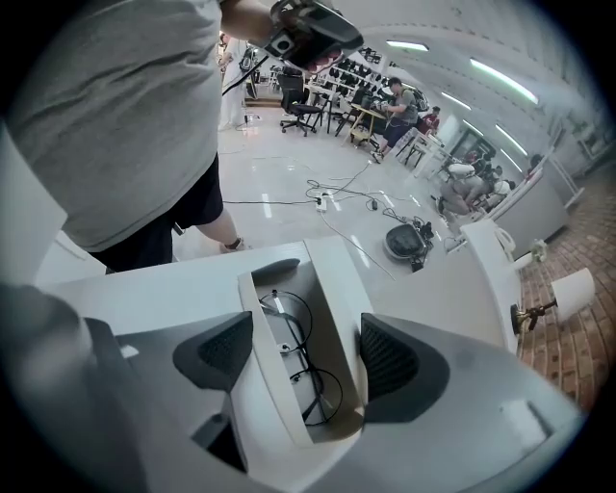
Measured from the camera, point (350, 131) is 2170 mm away.
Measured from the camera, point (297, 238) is 1093 mm away.
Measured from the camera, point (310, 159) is 1712 mm away.
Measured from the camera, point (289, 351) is 109 mm away.
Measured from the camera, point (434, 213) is 1918 mm away.
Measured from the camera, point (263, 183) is 1302 mm away.
